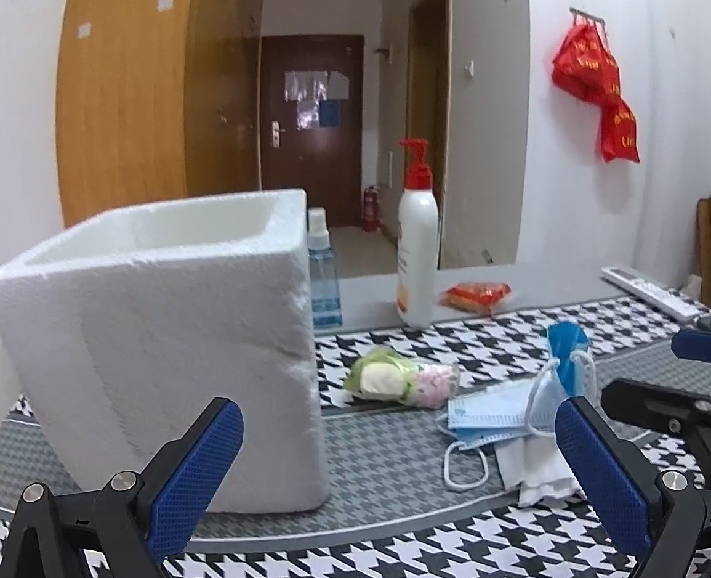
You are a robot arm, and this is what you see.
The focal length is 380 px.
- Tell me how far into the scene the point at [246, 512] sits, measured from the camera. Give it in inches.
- I'd say 7.7 inches.
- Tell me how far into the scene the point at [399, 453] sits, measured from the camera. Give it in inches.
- I'd say 9.7 inches.
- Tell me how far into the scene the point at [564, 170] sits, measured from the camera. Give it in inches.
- I'd say 52.1 inches.
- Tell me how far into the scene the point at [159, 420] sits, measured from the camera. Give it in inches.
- I'd say 6.3 inches.
